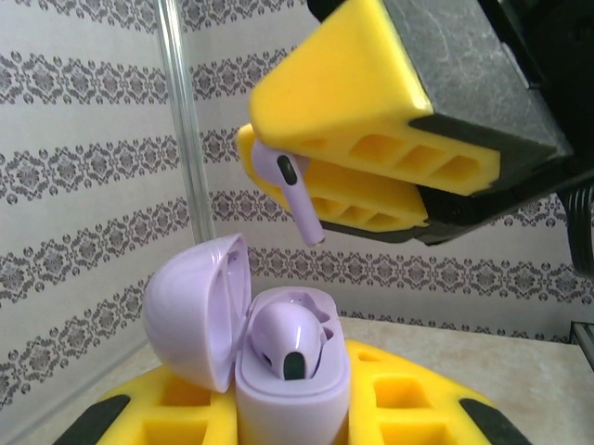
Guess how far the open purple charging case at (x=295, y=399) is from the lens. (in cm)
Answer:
5.7 cm
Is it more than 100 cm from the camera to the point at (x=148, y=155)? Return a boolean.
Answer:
false
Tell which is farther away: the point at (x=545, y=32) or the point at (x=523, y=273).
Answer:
the point at (x=523, y=273)
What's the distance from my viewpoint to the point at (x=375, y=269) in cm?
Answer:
72.9 cm
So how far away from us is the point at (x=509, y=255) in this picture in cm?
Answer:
62.0 cm
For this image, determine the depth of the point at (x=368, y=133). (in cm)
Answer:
7.8 cm
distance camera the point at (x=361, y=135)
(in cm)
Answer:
7.9 cm
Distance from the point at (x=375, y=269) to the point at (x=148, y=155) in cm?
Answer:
50.7 cm
